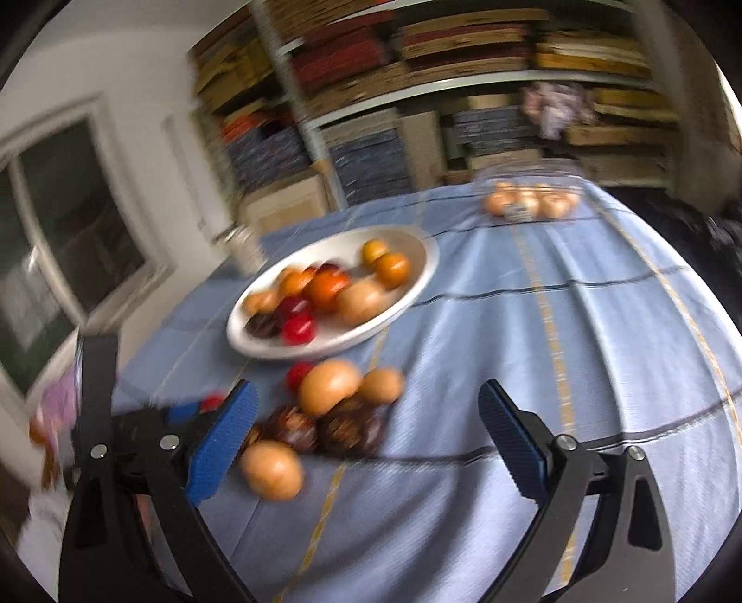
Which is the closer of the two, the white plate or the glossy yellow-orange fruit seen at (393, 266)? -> The white plate.
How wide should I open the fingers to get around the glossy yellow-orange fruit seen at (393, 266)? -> About 0.039 meters.
